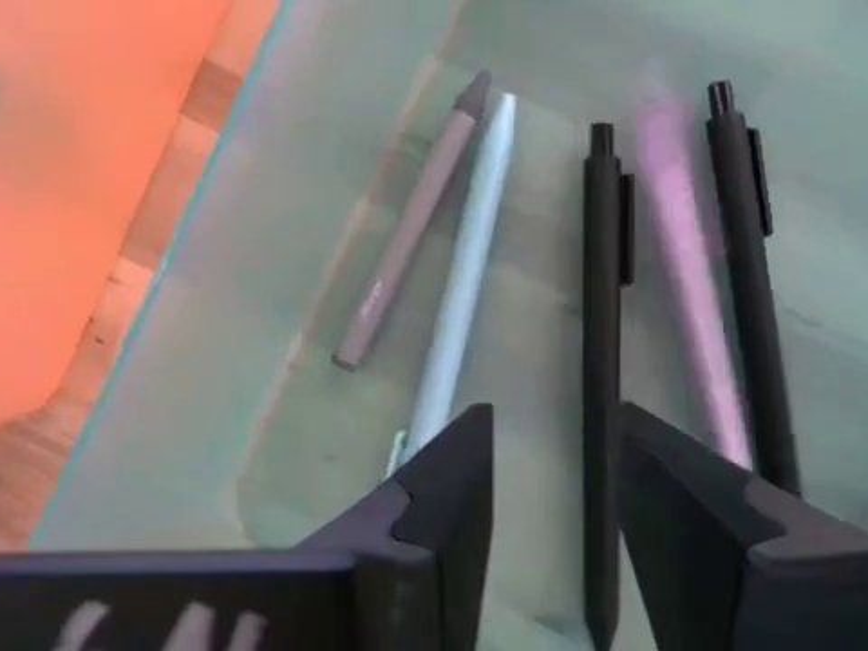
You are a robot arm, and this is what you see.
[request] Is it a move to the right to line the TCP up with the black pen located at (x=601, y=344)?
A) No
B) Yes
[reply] B
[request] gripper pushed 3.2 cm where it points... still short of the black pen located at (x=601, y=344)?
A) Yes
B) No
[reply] A
